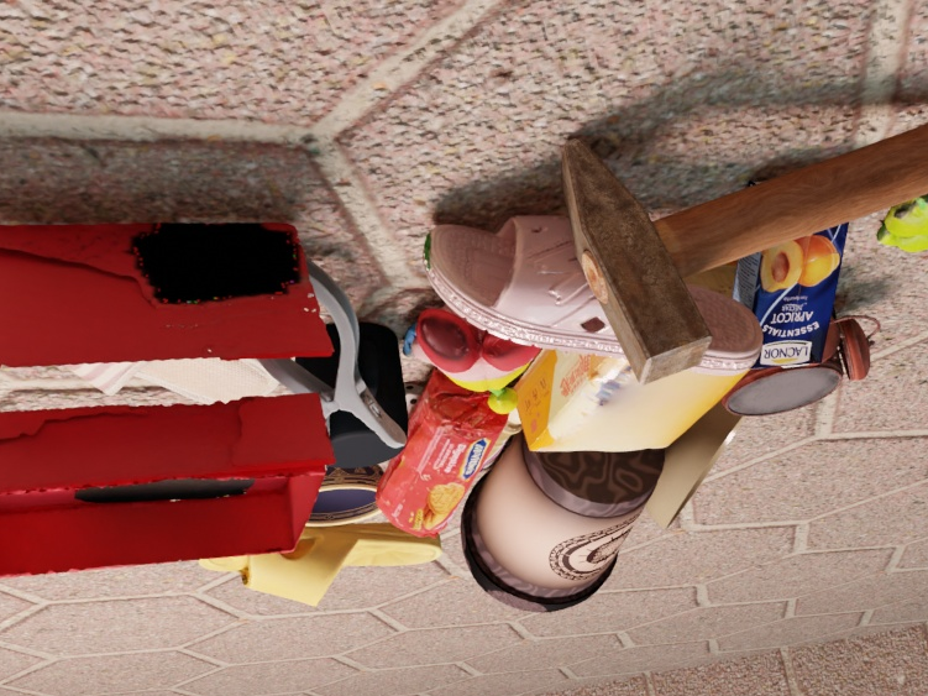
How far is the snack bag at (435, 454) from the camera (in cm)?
101.4
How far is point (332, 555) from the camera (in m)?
1.15
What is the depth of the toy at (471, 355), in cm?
88.7
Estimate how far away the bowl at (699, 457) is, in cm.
113.9
